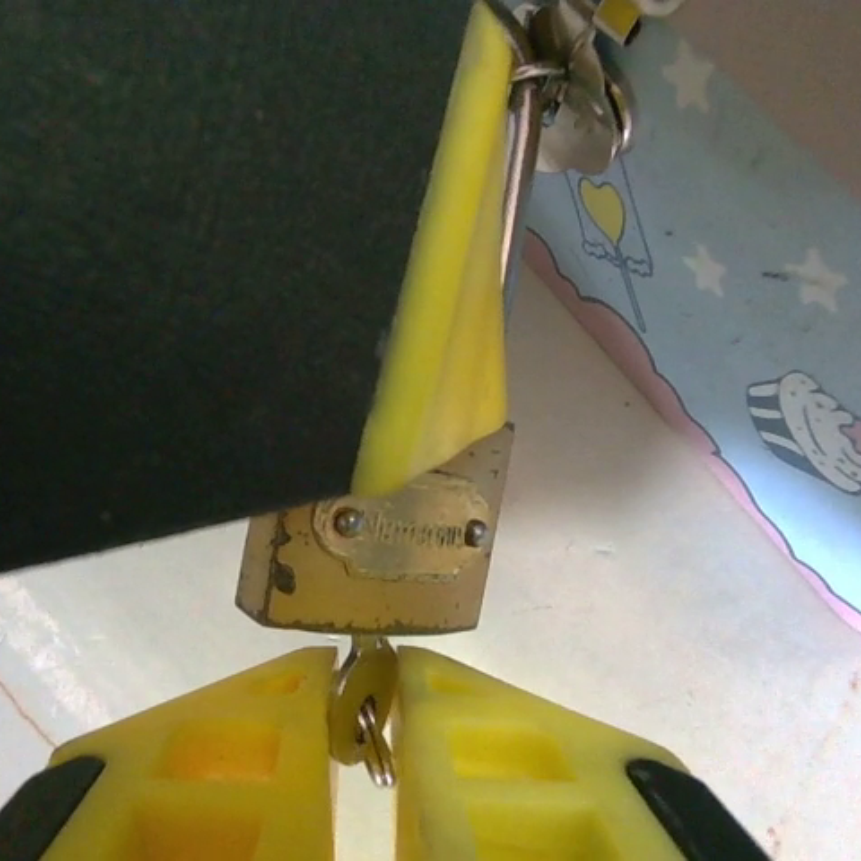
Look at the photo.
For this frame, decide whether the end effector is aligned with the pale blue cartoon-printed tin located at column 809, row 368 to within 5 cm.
no

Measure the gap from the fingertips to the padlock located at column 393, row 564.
The straight-line distance between the gripper tips and the padlock located at column 393, row 564 is 25 mm.

